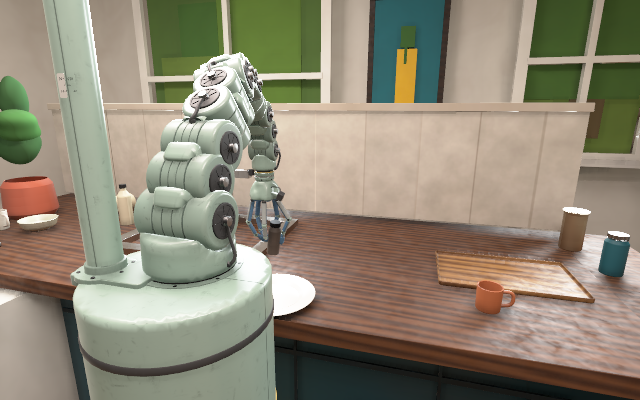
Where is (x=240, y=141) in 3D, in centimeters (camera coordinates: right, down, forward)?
(-13.7, -10.0, 61.1)

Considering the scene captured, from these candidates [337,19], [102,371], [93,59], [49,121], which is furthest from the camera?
[49,121]

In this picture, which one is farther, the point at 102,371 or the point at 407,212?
the point at 407,212

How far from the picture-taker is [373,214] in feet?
6.52

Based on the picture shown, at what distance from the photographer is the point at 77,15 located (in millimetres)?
469

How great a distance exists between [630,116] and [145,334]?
2.96 metres

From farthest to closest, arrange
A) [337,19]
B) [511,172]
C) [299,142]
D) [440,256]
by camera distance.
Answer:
[337,19] > [299,142] > [511,172] > [440,256]

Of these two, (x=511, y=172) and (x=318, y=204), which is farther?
(x=318, y=204)

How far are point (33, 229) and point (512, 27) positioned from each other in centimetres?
311.9

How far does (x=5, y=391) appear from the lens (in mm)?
1293

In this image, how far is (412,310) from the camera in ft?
3.62

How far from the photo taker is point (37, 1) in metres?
3.03

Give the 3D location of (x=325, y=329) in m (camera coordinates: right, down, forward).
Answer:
(0.016, 0.370, 1.018)

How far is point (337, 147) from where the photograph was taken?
1.95m

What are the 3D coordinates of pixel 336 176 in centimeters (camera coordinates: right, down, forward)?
(9.2, -13.2, 199.2)

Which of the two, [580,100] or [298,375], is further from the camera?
[580,100]

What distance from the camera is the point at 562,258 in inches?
59.05

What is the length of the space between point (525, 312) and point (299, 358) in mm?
742

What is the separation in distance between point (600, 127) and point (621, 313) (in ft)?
5.75

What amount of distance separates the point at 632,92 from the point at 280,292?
2543 mm

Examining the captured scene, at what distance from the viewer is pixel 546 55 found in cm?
231.2

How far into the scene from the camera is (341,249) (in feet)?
5.21

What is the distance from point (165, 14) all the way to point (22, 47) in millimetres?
1213
